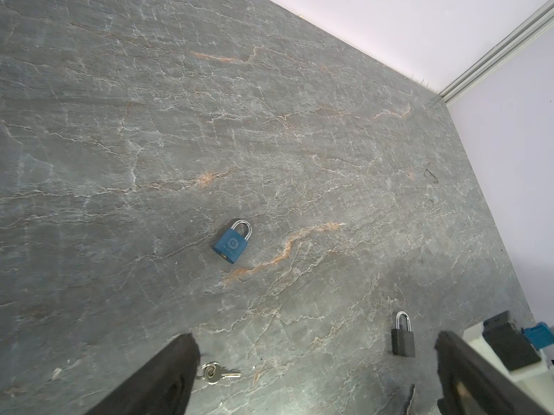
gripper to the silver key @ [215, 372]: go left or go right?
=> Left, that's it.
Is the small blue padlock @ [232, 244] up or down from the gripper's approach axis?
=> It's down.
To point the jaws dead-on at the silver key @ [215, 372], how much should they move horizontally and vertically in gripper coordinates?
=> The gripper should go 79 mm left and 117 mm down.
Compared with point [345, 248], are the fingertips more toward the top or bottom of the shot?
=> The fingertips are nearer the bottom of the shot than point [345, 248].
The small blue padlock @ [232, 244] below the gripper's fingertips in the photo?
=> No.
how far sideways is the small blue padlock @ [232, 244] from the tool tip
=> Around 76 mm left.
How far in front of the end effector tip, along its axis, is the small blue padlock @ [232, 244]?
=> Something like 138 mm.
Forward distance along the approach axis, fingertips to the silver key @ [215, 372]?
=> Around 64 mm forward.
